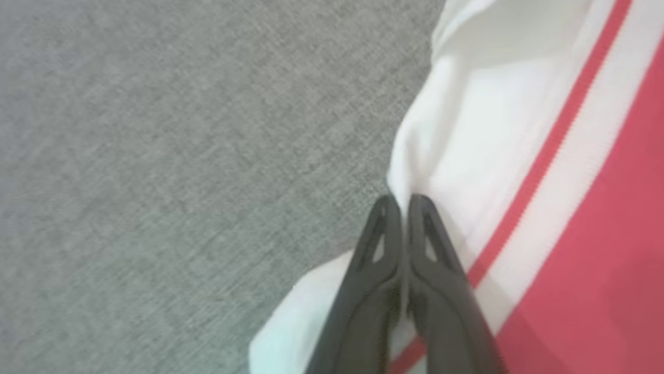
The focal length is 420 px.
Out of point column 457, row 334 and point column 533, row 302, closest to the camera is point column 457, row 334.
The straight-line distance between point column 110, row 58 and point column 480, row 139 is 4.5 inches.
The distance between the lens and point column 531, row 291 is 3.6 inches.
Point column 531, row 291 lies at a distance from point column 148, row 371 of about 4.0 inches.
